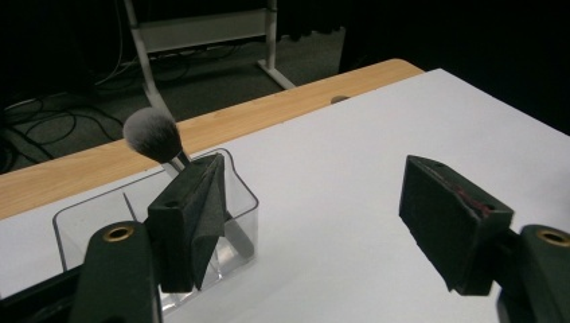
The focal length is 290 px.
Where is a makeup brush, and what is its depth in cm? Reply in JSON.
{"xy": [151, 133], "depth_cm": 19.3}
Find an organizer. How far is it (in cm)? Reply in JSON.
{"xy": [121, 205], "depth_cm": 22.1}
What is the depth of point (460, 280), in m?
0.072
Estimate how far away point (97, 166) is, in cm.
38.7
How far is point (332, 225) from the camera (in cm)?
32.3
